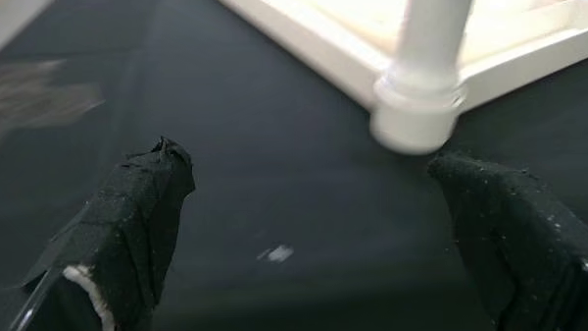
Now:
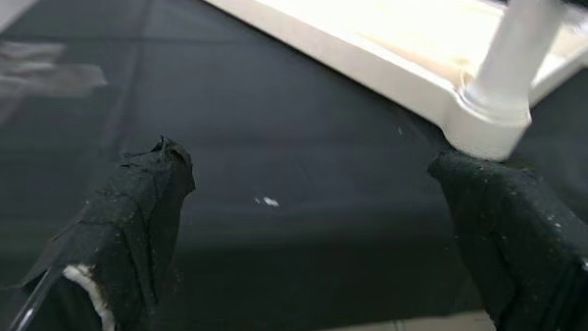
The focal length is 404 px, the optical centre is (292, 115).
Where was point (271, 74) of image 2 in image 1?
[286, 78]
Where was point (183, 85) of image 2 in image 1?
[185, 101]
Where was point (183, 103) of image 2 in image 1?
[184, 123]
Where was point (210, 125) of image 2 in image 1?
[213, 149]
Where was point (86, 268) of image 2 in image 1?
on the gripper
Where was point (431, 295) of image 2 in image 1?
out of view
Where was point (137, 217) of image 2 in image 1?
on the gripper
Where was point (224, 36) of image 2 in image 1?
[234, 37]
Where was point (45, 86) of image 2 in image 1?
[34, 114]
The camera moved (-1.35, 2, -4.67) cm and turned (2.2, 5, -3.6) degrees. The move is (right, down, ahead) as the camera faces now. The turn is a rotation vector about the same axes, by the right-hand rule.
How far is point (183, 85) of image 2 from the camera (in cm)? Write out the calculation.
Match in image 1: (185, 101)
Lens distortion: small
Without the rotation = (185, 101) rotated by (-2.2, -5, 3.6) degrees = (147, 108)
Parallax in x = 147 − 183 = -36 px
Pixels from centre = 147 − 292 = -145 px
Depth = (focal length × move right − pixels from centre × move ahead) ÷ parallax = (404 × (-1.35) − (-145) × (-4.67)) ÷ (-36) = (-545.4 − 677.15) ÷ (-36) = -1222.55 ÷ (-36) = 34.0 cm
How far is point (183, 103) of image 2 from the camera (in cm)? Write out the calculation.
Match in image 1: (184, 123)
Lens distortion: small
Without the rotation = (184, 123) rotated by (-2.2, -5, 3.6) degrees = (144, 131)
Parallax in x = 144 − 183 = -39 px
Pixels from centre = 144 − 292 = -148 px
Depth = (focal length × move right − pixels from centre × move ahead) ÷ parallax = (404 × (-1.35) − (-148) × (-4.67)) ÷ (-39) = (-545.4 − 691.16) ÷ (-39) = -1236.56 ÷ (-39) = 31.7 cm
